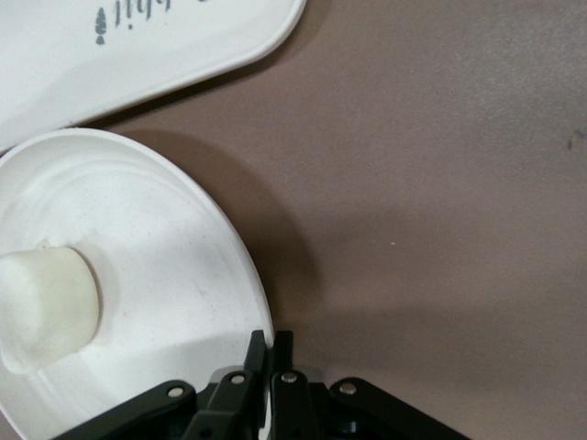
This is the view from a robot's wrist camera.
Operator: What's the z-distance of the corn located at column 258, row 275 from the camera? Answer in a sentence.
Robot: I don't see any corn in this image.
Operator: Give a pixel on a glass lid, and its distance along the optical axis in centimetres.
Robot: I don't see a glass lid.
